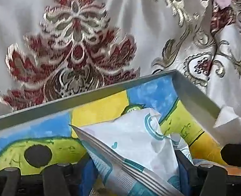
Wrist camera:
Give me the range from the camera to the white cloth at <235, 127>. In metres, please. 0.169 m
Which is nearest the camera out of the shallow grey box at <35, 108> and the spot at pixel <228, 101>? the shallow grey box at <35, 108>
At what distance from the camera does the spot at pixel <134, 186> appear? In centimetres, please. 11.9 cm
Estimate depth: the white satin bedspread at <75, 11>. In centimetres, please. 25.8 cm
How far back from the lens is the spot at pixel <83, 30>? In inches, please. 10.3 in
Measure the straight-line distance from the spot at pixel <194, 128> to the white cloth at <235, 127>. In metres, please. 0.105 m
